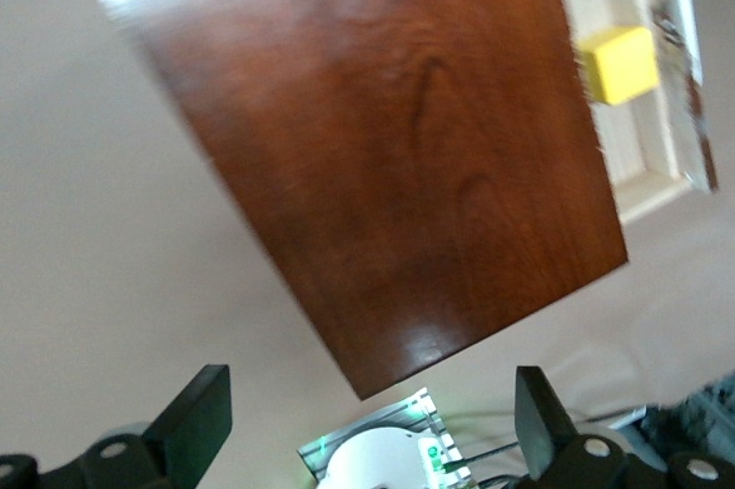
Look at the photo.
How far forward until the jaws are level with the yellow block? 245 millimeters.
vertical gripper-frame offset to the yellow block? 154 millimeters up.
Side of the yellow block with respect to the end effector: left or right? Right.
